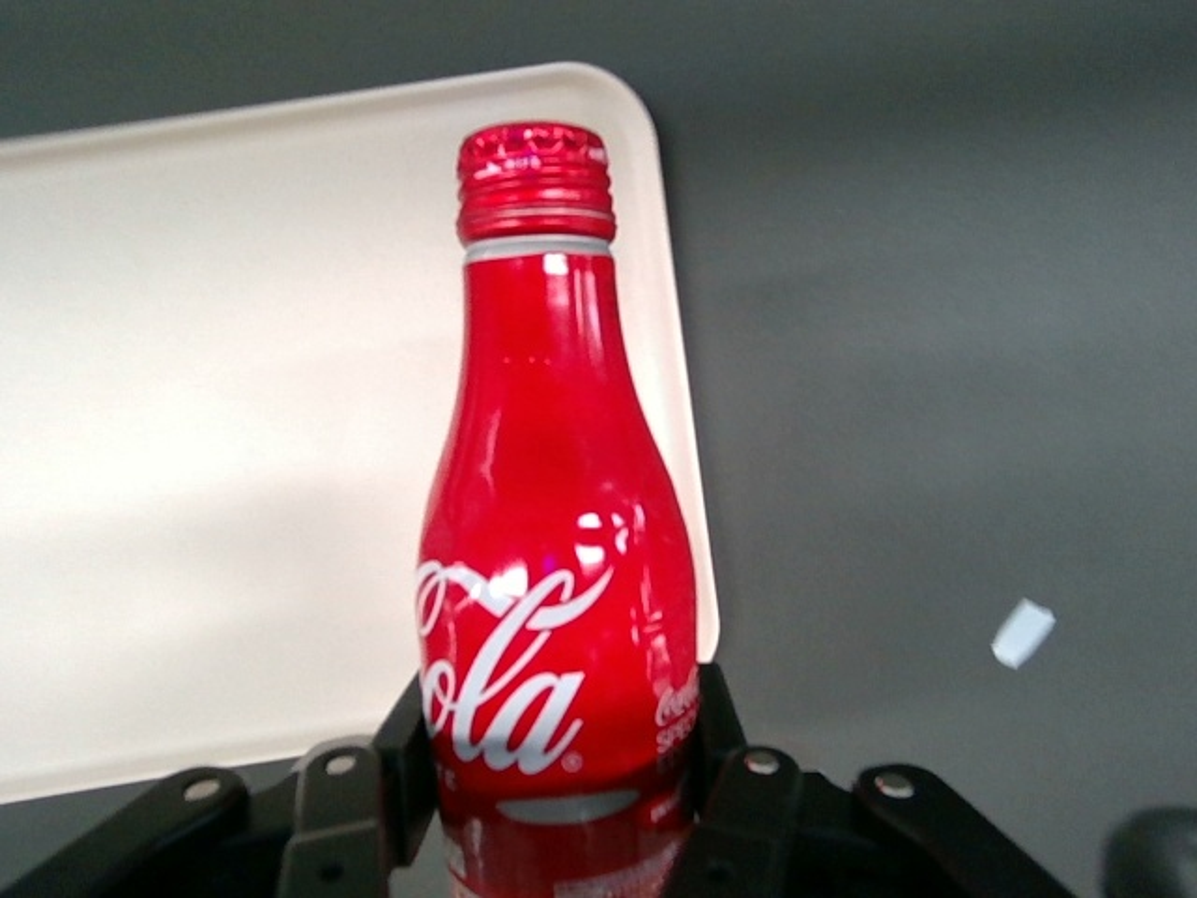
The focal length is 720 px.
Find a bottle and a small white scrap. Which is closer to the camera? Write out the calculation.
Bottle: at (547, 543), depth ≈ 10.8 cm
Small white scrap: at (1020, 635), depth ≈ 33.0 cm
Depths: 10.8 < 33.0
Closer to the camera: bottle
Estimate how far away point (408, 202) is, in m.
0.289
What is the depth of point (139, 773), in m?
0.319
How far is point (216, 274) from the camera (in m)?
0.289
